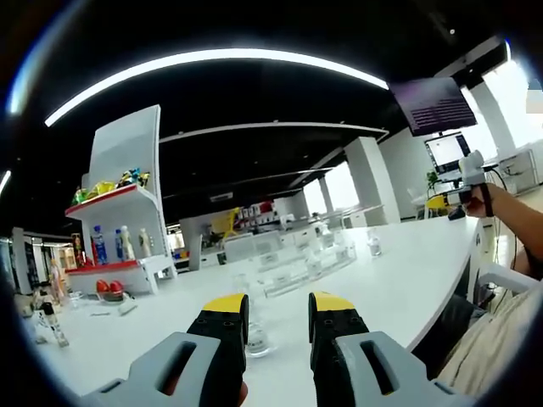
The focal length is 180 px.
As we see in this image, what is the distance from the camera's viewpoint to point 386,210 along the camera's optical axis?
392.1cm

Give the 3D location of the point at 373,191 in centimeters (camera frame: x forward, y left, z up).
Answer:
(412.4, -247.2, 38.8)

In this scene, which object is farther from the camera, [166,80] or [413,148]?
[413,148]

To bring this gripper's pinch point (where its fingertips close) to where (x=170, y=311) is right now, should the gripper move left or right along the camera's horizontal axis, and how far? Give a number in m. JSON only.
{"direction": "left", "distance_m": 0.326}

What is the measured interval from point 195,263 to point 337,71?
115.38 inches

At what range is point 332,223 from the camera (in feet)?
9.768

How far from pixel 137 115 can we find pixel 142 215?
85.5 centimetres

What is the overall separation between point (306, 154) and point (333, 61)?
333.0cm

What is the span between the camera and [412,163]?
391.6 cm

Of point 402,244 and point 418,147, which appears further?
point 418,147

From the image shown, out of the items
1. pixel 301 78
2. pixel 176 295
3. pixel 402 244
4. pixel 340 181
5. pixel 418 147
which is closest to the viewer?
pixel 402 244

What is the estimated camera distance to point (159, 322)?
1.066 feet

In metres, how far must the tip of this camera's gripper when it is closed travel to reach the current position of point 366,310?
0.243

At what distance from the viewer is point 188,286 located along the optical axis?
28.19 inches

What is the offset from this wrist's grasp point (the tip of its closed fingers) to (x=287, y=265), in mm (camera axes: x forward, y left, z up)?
(387, -32, -126)

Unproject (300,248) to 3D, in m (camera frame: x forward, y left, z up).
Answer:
(0.560, -0.075, -0.133)

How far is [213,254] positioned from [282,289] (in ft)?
7.188

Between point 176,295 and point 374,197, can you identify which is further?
point 374,197

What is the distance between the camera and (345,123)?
356.0 cm

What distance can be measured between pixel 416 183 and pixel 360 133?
2166 millimetres

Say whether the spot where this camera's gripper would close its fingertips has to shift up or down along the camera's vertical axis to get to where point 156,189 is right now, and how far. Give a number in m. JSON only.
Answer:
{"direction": "up", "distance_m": 0.161}

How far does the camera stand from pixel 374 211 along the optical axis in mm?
4080

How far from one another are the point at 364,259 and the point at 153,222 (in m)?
1.137

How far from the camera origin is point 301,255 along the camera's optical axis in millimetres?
538

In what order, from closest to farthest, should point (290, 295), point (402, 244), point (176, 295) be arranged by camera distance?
point (290, 295), point (402, 244), point (176, 295)

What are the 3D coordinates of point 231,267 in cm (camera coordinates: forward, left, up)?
(102.9, 28.1, -37.4)

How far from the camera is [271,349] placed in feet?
0.696
